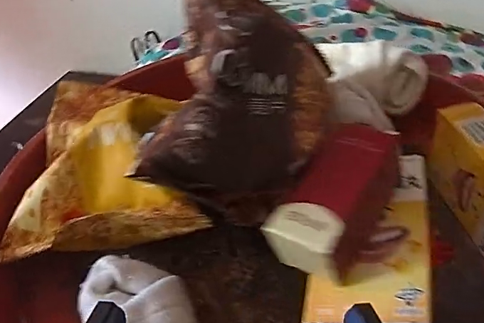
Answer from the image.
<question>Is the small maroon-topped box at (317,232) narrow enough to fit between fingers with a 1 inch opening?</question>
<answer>no</answer>
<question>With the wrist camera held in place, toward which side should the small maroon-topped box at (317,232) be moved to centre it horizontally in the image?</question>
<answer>left</answer>
